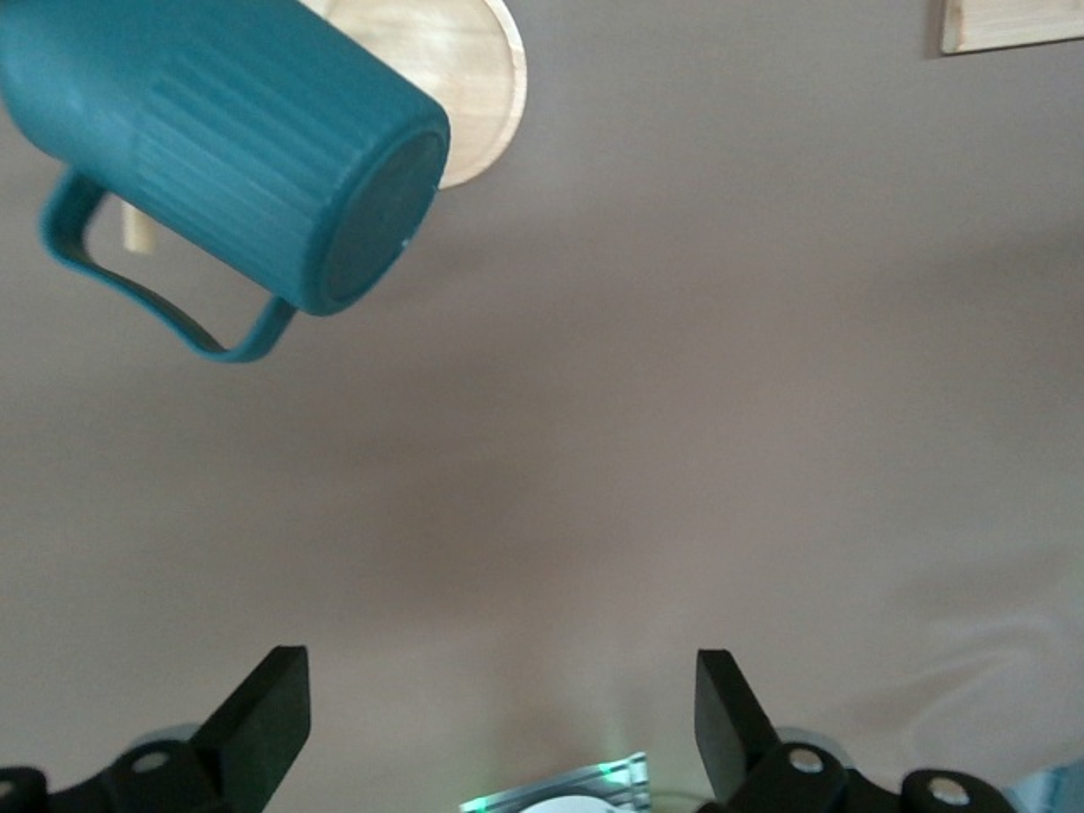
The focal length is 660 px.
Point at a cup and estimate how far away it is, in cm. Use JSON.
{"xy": [239, 143], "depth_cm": 16.4}
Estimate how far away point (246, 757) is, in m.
0.12
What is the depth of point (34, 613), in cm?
48.5
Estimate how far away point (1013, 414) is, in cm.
62.4
